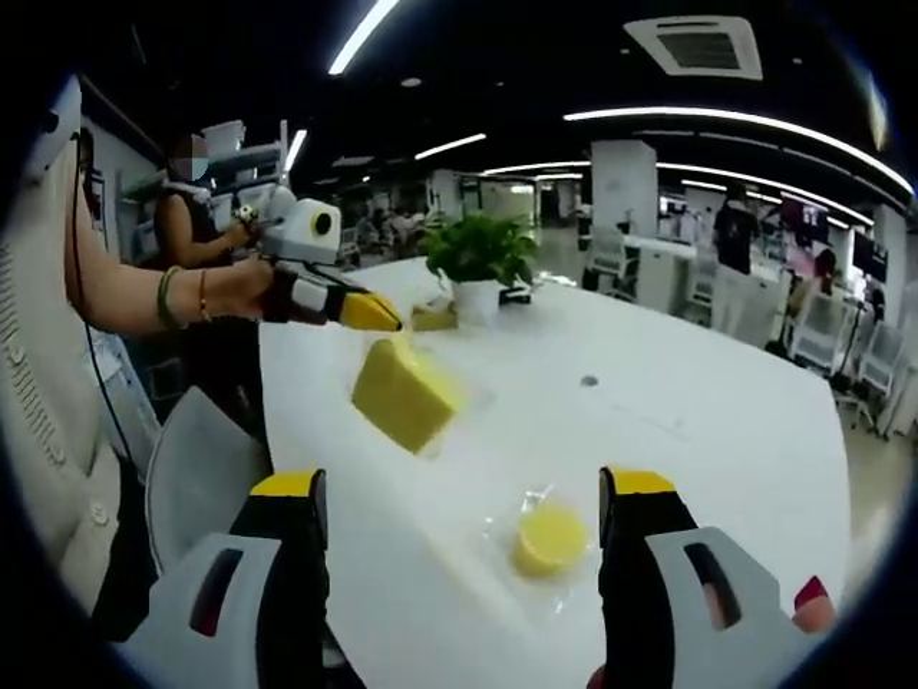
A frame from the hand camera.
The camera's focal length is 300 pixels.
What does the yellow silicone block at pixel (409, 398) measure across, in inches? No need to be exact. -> 3 inches
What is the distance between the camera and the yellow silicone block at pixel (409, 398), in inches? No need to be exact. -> 9 inches
